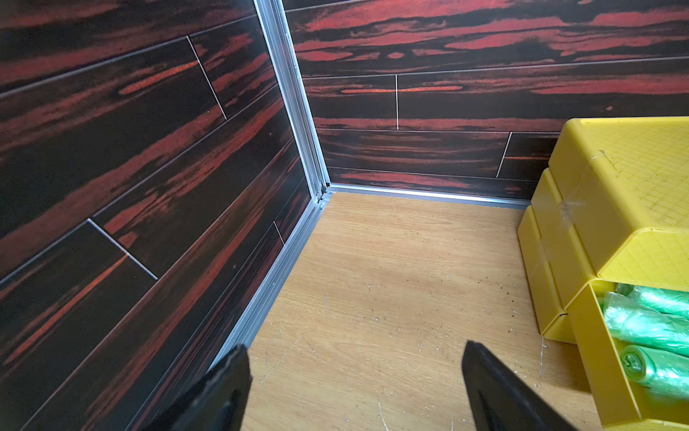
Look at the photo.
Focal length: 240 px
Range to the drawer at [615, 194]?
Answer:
23.8 centimetres.
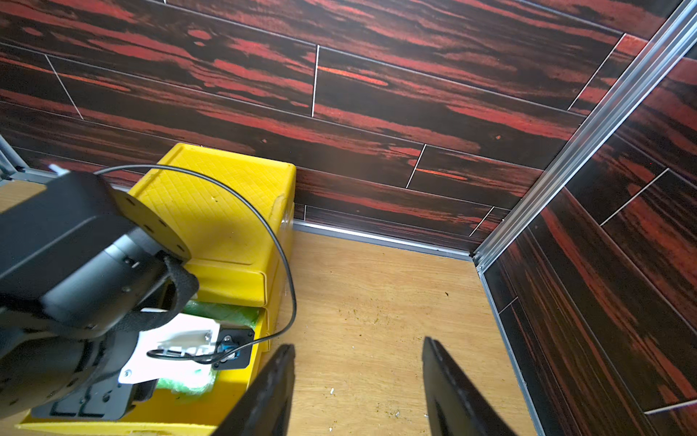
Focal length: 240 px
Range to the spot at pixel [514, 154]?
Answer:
50.2 centimetres.
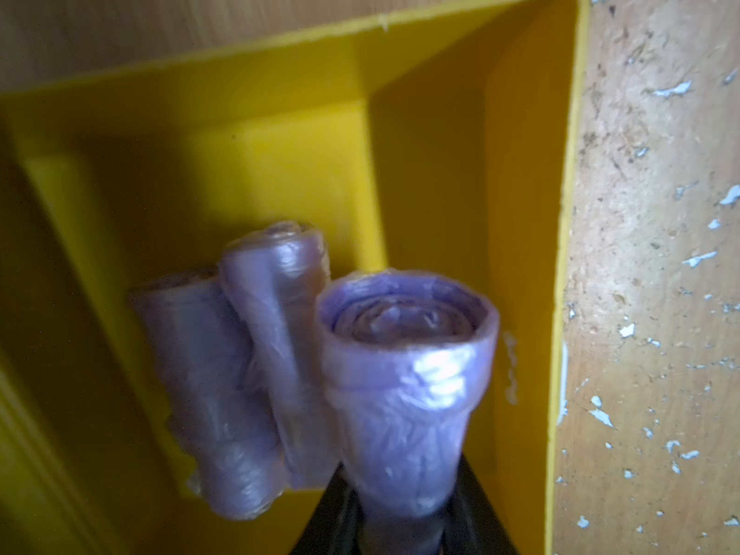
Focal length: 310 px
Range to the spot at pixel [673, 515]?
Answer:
15.9 centimetres.
